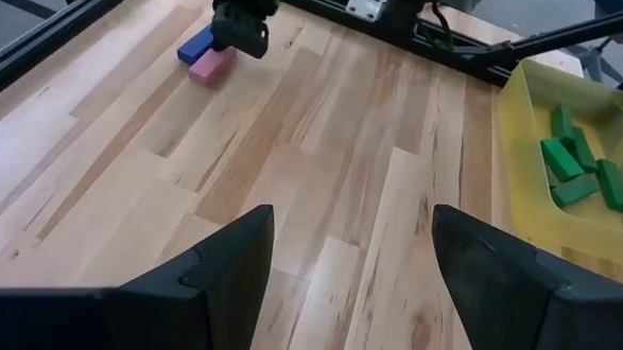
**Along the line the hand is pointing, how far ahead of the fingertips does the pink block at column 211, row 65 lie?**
The pink block at column 211, row 65 is 33.4 cm ahead.

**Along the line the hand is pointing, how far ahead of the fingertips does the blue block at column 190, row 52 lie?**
The blue block at column 190, row 52 is 34.2 cm ahead.

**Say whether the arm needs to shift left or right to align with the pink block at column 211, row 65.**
Left, no doubt.

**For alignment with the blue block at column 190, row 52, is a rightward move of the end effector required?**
no

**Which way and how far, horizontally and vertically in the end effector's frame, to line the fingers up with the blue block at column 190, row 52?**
The gripper should go 17.7 cm left and 3.8 cm up.

